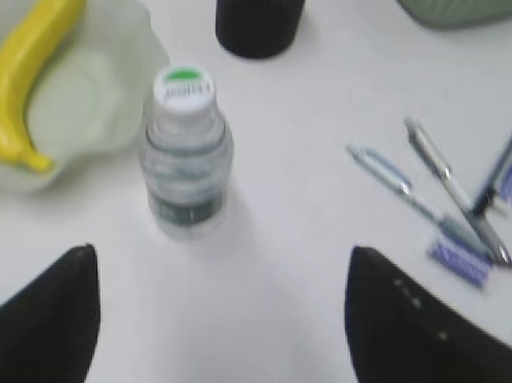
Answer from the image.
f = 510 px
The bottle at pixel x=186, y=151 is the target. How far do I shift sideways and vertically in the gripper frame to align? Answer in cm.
left by 1.7 / down by 2.5
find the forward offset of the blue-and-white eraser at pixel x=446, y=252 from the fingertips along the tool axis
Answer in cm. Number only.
22.6
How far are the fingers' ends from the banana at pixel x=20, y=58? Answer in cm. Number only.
35.2
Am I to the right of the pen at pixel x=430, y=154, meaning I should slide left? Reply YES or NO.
NO
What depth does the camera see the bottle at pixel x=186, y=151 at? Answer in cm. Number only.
27.5
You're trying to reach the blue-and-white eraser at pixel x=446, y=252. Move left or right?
right
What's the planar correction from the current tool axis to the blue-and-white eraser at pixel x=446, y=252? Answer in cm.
right by 16.9 / down by 13.2
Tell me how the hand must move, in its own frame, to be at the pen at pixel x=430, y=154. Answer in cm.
right by 17.5 / down by 8.1 / forward by 28.9
